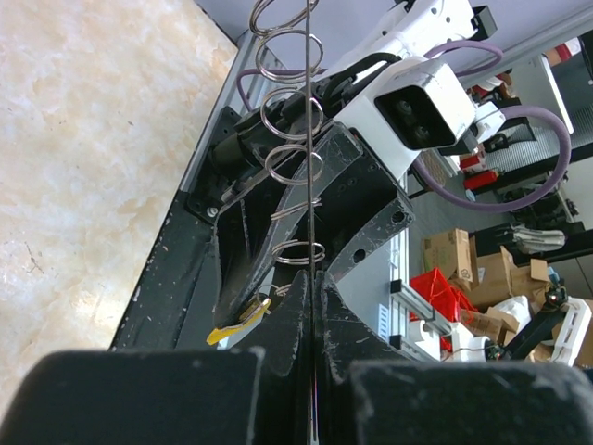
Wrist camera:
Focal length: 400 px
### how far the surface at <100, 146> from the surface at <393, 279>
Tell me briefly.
The distance separating the surface at <100, 146> and the surface at <393, 279> is roughly 63.7 centimetres.

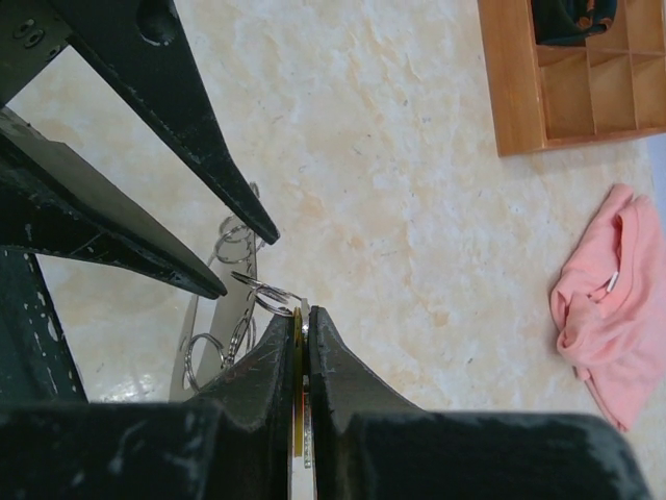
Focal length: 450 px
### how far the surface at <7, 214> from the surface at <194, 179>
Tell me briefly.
The distance separating the surface at <7, 214> and the surface at <194, 179> is roughly 21.2 centimetres.

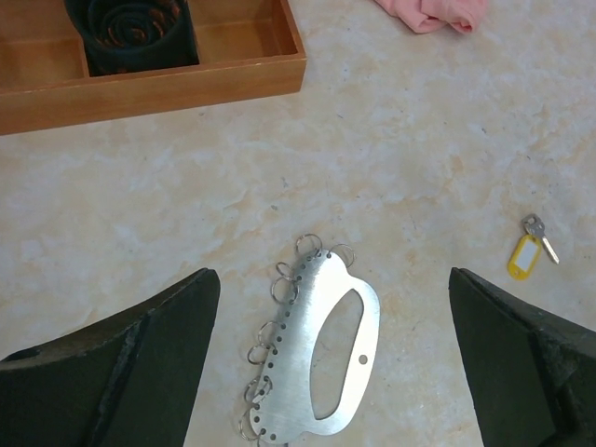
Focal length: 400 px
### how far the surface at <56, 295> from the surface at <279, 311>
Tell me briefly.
The distance separating the surface at <56, 295> and the surface at <279, 311> is roughly 16.4 centimetres.

